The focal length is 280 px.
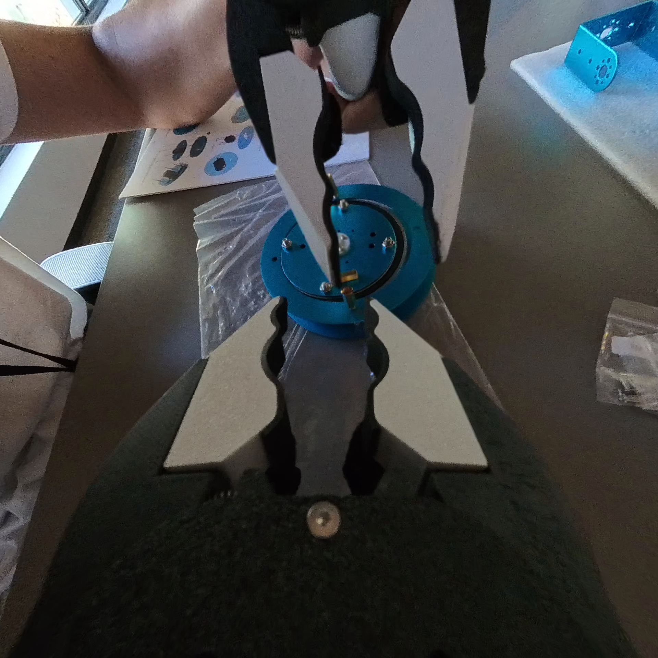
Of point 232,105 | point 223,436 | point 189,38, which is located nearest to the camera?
point 223,436

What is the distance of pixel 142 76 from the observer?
0.970 feet

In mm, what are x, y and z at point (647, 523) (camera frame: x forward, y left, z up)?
(120, -138, -84)

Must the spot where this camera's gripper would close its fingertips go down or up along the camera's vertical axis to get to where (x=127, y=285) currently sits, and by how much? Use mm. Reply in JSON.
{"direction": "up", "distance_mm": 25}

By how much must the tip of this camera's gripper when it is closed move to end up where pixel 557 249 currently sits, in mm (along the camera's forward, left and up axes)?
(31, -152, 38)

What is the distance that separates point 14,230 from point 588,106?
6.716ft

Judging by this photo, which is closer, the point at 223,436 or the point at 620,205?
the point at 223,436

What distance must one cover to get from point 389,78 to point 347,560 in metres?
0.164

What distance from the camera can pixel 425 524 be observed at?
0.160ft

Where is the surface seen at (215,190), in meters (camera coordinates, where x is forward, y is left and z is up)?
(0.292, 0.120, 0.147)

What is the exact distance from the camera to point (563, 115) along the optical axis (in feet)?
0.760

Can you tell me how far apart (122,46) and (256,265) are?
28.0 centimetres

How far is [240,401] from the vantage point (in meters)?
0.078

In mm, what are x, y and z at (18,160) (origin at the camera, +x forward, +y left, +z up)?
(1486, 1671, 909)

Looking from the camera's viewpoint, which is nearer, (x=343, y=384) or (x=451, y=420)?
(x=451, y=420)

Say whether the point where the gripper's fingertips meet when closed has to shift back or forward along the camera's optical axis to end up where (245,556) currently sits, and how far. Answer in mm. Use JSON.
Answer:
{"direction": "back", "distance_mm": 107}

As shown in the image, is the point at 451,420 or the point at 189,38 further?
the point at 189,38

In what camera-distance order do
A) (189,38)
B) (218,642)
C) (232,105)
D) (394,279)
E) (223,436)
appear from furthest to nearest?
(232,105) → (189,38) → (394,279) → (223,436) → (218,642)

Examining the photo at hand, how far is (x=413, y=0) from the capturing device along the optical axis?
0.340ft

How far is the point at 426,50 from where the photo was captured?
10.8cm

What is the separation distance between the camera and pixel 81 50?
0.282 m

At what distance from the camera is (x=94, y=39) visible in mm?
286

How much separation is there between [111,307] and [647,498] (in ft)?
1.220

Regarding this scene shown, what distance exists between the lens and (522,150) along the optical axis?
226 millimetres

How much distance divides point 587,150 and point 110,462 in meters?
0.336

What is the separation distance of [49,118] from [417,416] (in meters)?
0.450

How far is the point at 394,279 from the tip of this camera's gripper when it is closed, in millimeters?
47
